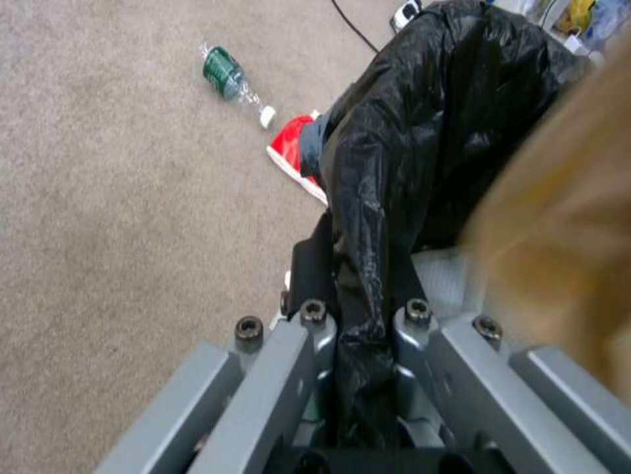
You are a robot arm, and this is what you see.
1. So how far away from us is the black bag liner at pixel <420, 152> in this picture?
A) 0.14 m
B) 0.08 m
A)
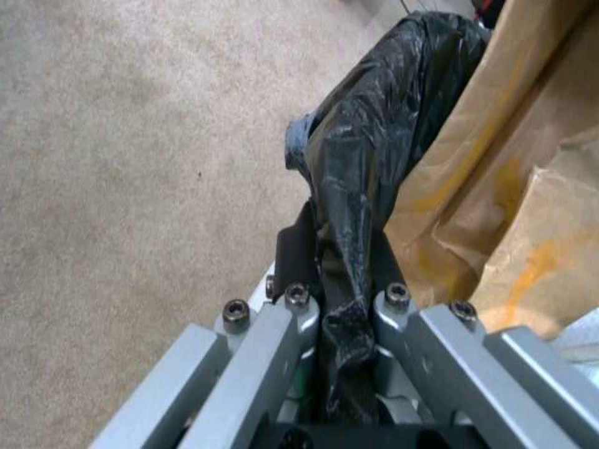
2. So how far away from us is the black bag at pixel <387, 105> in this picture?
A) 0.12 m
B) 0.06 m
A)
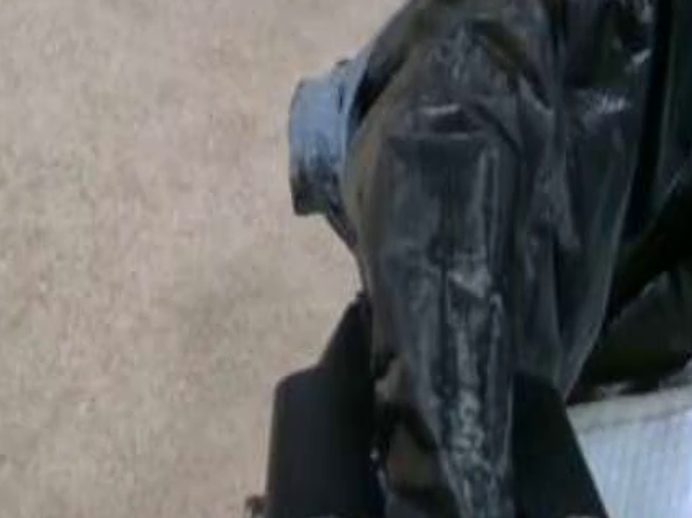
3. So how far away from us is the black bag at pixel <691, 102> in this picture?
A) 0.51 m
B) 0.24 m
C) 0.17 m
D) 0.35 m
C)
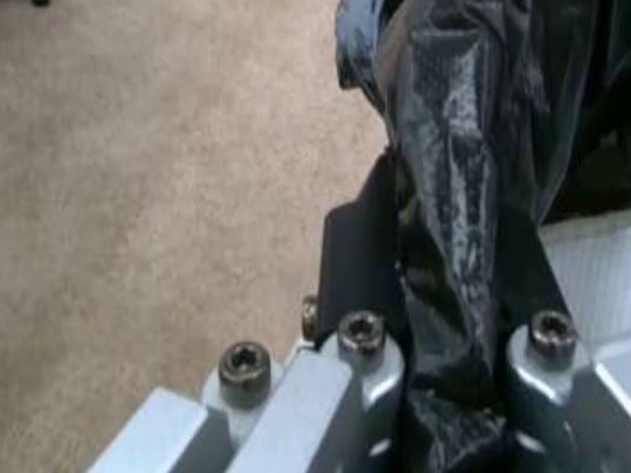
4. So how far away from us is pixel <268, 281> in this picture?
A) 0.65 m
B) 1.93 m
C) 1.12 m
A)
